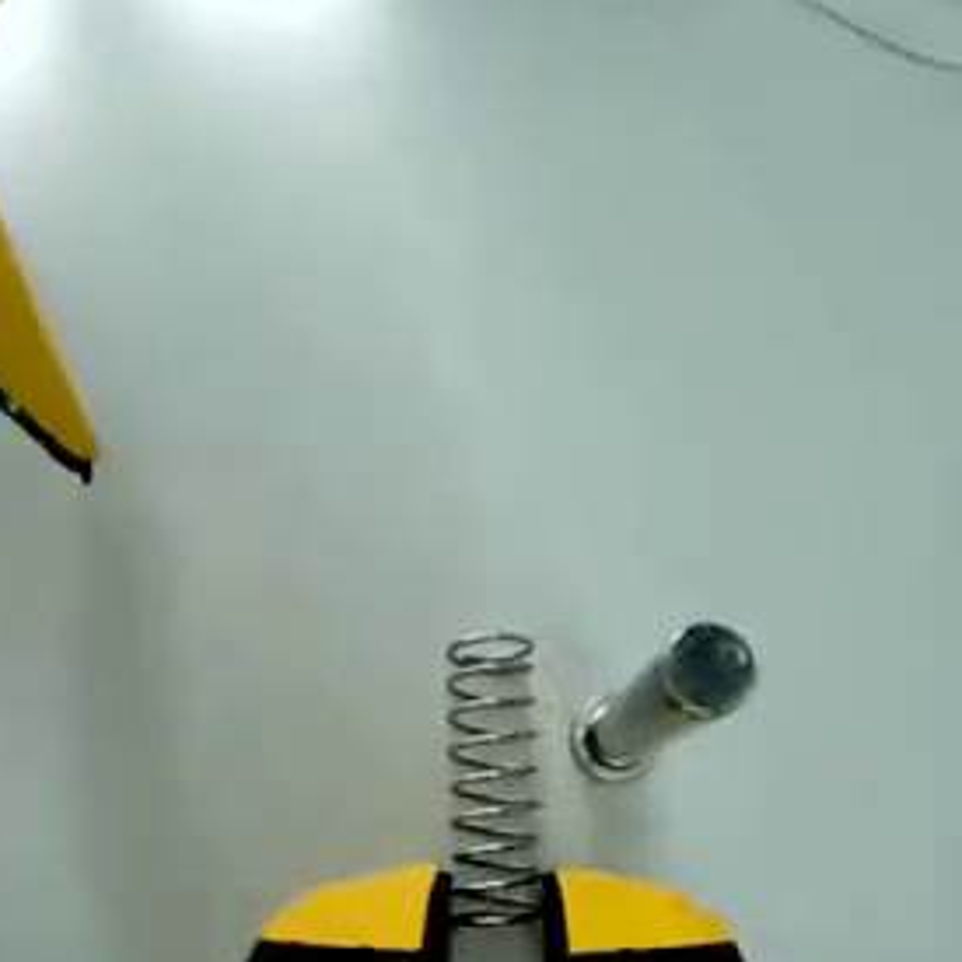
Query: Two claims: the upright metal pin @ (659,697) is to the left of the spring @ (491,764), or the upright metal pin @ (659,697) is to the right of the spring @ (491,764), from the camera's view. Which direction appears in the false claim: left or right?
Result: Left.
Query: Moving from the spring @ (491,764) to the upright metal pin @ (659,697), does the horizontal pixel coordinate increase?
Result: Yes.
